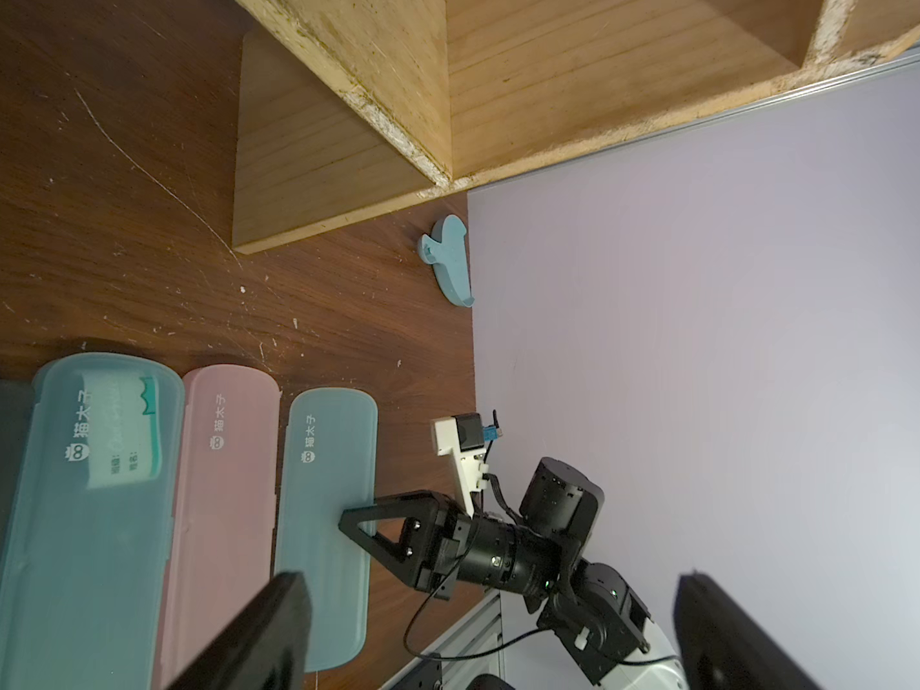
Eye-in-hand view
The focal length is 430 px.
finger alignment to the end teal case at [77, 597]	24.3cm to the left and 14.5cm down.
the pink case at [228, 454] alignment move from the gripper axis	21.5cm to the left and 14.0cm down.
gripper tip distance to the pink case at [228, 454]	32.5cm.
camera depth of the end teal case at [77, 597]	24.4cm.
